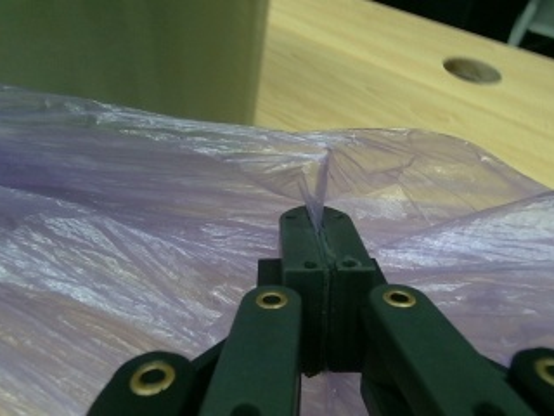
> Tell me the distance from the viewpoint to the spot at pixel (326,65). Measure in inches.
12.2 inches
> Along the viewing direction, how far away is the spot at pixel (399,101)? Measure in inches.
10.9 inches
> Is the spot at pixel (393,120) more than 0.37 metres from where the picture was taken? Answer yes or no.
no
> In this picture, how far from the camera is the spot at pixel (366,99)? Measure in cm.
27.7 centimetres
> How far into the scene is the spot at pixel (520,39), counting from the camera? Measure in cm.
155.5 centimetres
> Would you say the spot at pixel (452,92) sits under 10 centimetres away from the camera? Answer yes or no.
no
